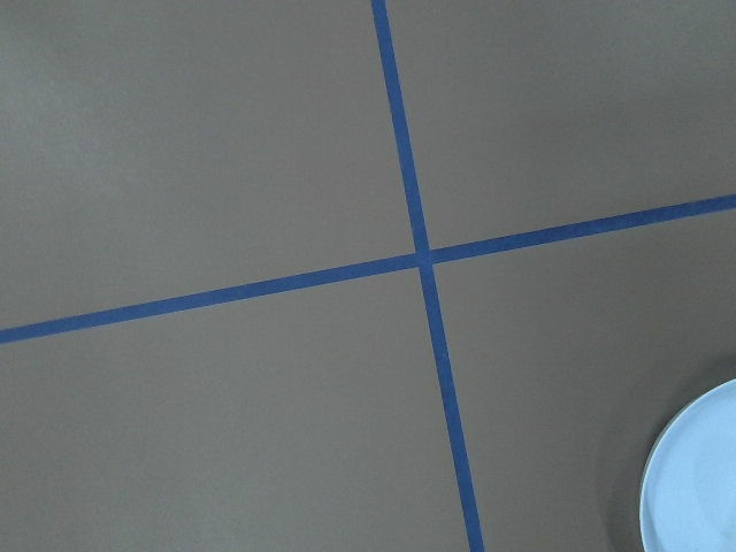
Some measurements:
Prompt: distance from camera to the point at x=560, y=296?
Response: 368 mm

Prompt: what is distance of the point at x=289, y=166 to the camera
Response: 380 mm

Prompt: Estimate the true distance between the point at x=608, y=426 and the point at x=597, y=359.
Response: 46 mm

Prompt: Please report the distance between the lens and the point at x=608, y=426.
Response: 363 mm

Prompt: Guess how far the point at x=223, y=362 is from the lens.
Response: 379 mm

